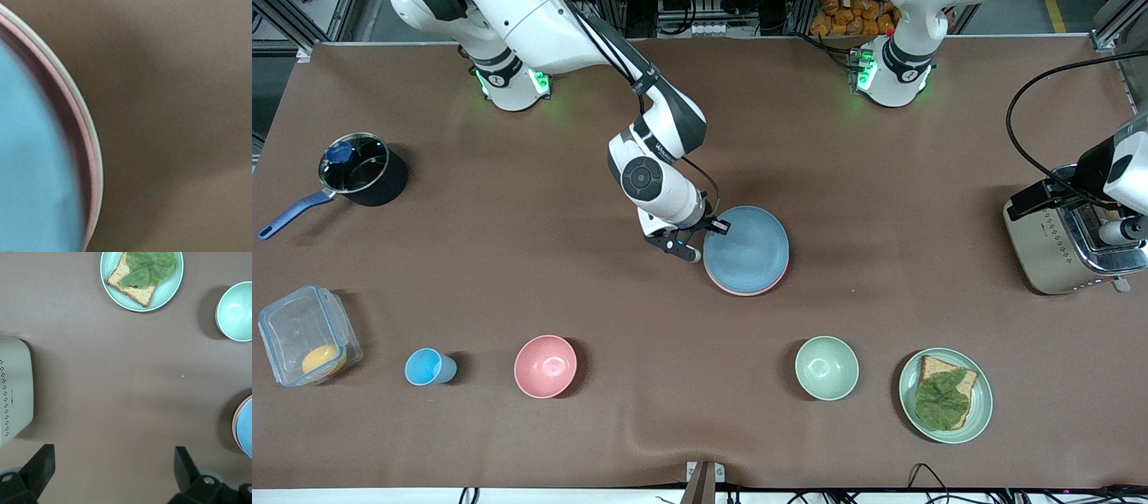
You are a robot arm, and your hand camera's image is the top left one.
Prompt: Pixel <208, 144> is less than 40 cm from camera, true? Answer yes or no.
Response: yes

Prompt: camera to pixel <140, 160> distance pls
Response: 22.2 cm

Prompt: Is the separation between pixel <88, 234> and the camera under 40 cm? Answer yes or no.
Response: yes

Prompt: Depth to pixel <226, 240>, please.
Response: 23.6 cm

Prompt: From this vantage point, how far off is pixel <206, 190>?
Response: 22.6 cm

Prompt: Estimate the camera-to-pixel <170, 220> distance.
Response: 23.3 cm

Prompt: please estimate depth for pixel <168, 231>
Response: 23.6 cm

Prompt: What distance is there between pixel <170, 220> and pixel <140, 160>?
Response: 3.8 cm

